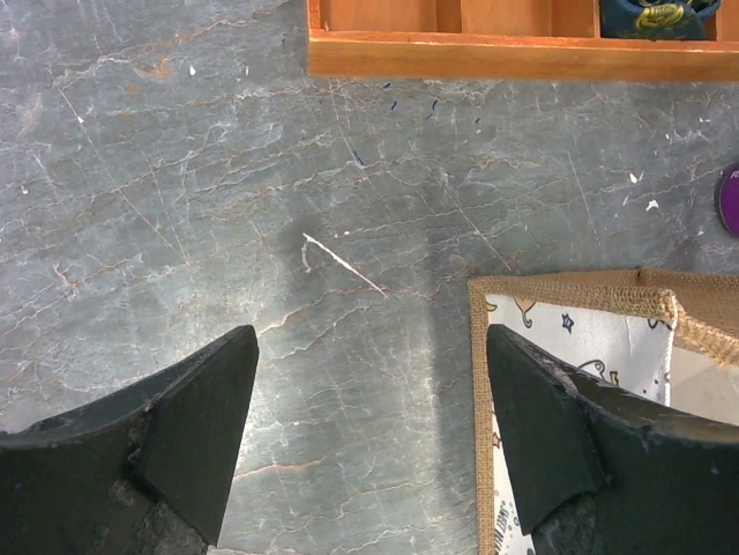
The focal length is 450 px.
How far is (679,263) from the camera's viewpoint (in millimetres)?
335

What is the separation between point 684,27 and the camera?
0.260 metres

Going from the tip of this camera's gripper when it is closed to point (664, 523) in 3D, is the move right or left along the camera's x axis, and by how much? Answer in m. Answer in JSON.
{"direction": "right", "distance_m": 0.042}

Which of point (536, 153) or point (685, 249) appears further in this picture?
point (685, 249)

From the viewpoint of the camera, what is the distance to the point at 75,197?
270 mm

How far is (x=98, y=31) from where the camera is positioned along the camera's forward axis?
0.882 ft

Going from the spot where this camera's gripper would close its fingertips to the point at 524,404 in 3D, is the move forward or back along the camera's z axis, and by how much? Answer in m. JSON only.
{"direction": "back", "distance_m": 0.039}

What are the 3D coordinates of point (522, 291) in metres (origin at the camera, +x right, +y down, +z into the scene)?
(0.083, 0.009, 0.257)

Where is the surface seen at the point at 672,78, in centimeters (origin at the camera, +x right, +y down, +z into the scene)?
(21.4, -14.3, 32.2)

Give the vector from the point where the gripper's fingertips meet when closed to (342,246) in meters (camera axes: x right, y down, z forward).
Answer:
(-0.020, -0.039, 0.146)

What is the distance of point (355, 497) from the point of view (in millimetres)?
302

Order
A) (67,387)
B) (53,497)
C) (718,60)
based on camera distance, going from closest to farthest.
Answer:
(53,497) → (67,387) → (718,60)

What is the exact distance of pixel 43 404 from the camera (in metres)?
0.271

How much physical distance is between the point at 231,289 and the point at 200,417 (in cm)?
19.4

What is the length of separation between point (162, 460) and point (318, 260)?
0.708 feet

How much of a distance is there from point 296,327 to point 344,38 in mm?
173

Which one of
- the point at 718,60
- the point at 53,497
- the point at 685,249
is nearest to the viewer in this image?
the point at 53,497

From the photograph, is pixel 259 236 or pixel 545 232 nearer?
pixel 259 236

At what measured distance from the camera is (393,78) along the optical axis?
297mm

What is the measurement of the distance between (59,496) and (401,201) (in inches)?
10.34

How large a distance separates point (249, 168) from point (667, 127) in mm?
302

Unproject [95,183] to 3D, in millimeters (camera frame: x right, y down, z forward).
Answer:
(-171, -57, 272)

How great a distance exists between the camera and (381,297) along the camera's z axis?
30.1cm

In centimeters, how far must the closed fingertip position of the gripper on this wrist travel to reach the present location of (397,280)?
15.5

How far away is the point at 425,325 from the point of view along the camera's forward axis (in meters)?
0.306

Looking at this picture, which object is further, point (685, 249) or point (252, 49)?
point (685, 249)

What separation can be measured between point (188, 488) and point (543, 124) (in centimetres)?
31.0
